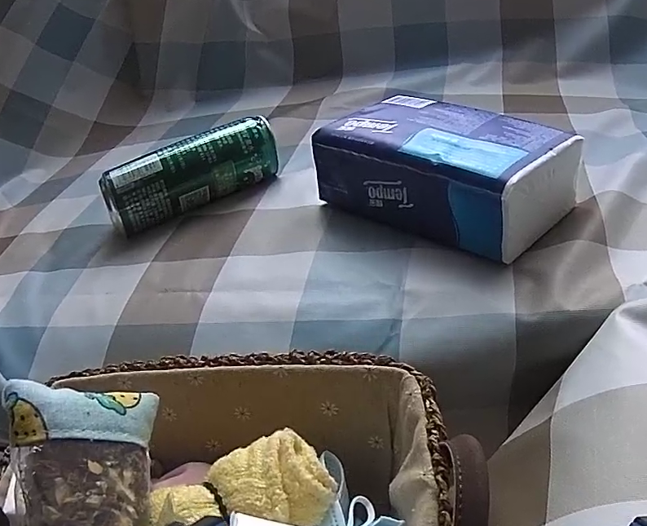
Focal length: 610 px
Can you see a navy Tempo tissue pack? Yes
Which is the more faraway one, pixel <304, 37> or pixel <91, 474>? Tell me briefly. Farther: pixel <304, 37>
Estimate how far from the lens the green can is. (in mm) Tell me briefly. 467 millimetres, roughly.
